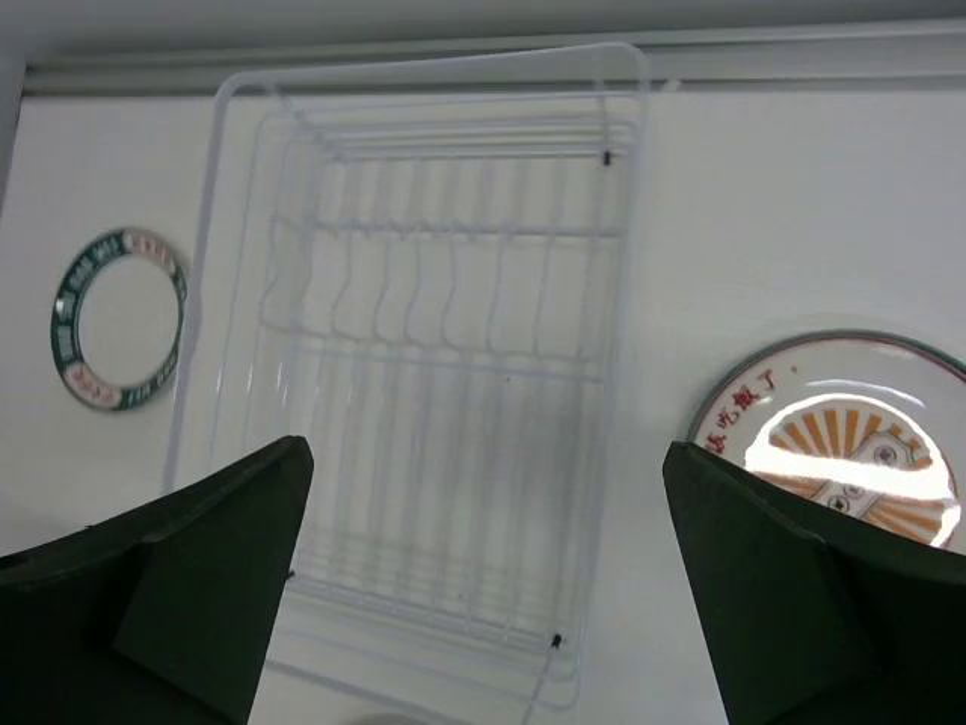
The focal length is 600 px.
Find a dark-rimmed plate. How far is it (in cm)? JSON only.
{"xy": [121, 320], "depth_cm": 58.5}
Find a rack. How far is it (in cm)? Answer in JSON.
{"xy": [610, 302], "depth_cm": 44.2}
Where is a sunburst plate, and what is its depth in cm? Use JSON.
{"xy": [846, 438], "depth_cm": 38.5}
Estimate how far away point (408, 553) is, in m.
0.472
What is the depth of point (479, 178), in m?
0.483
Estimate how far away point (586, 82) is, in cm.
46.2
